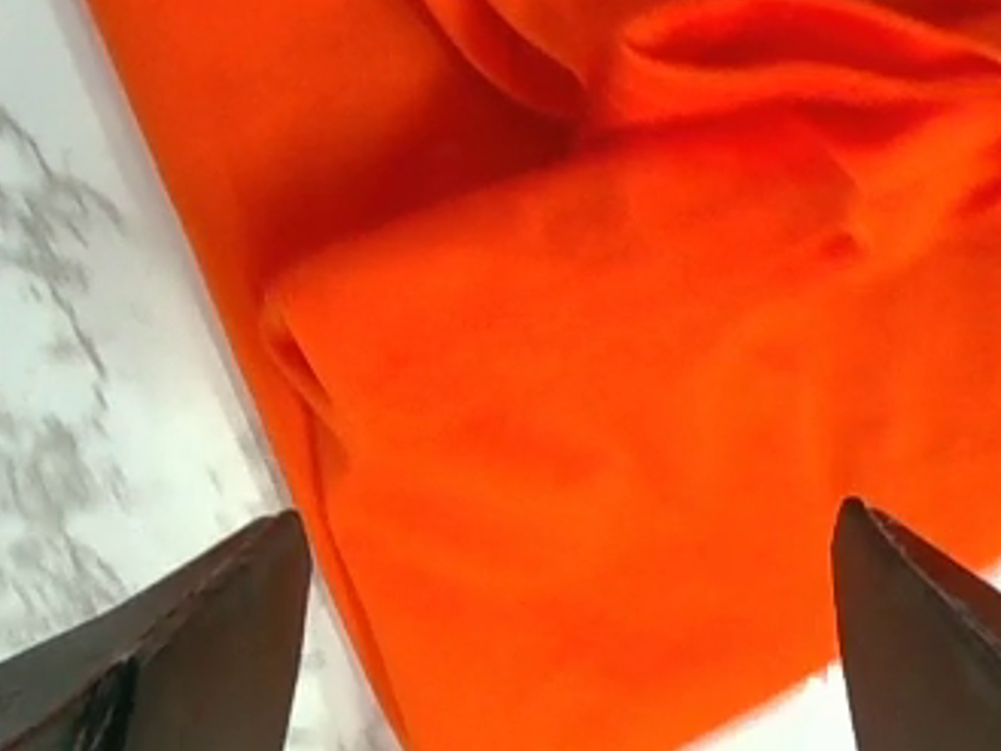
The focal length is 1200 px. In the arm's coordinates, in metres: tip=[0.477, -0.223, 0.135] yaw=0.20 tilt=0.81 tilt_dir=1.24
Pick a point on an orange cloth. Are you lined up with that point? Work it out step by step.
Orange cloth: at (616, 110)
Where the gripper would land, going straight down: (374, 421)
Gap right in the image ≈ 0.047 m
Gap up in the image ≈ 0.054 m
Image right, in the arm's axes = (cos(yaw), sin(yaw)) = (cos(0.20), sin(0.20)) = (0.980, 0.199)
Image up, in the arm's axes = (-sin(yaw), cos(yaw)) = (-0.199, 0.980)
Move = gap right × image right + gap up × image up = 0.047 × (0.980, 0.199) + 0.054 × (-0.199, 0.980) = (0.035, 0.062) m
New position = tip + move = (0.477, -0.223) + (0.035, 0.062) = (0.512, -0.161) m
Length of the move = √(0.035² + 0.062²) = 0.071 m
Lined up (within 0.02 m)? 0.071 ≥ 0.02, so no
